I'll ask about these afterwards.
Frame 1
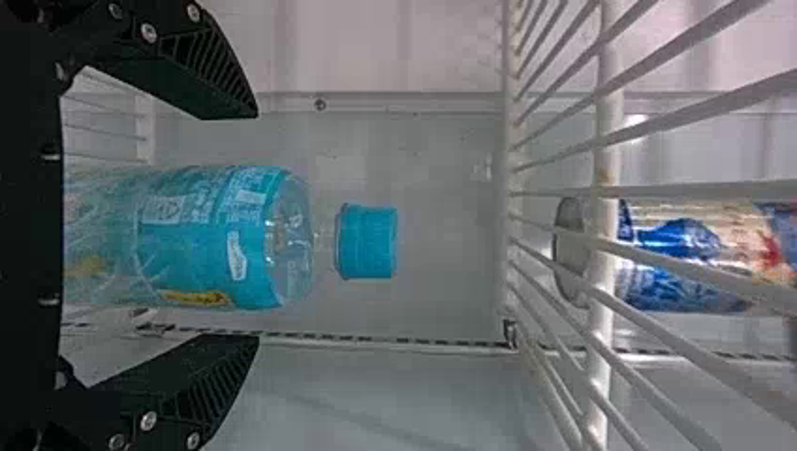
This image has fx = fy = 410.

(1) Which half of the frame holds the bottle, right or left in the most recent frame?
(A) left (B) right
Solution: A
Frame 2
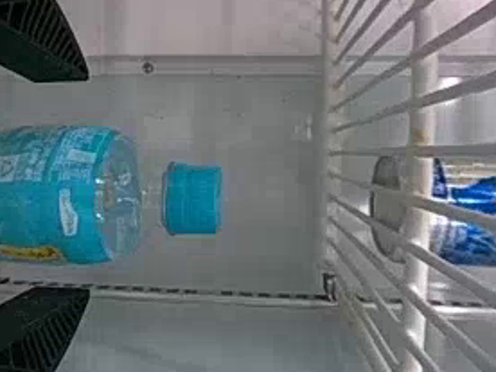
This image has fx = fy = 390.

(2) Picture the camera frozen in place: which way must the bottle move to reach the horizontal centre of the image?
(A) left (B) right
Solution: B
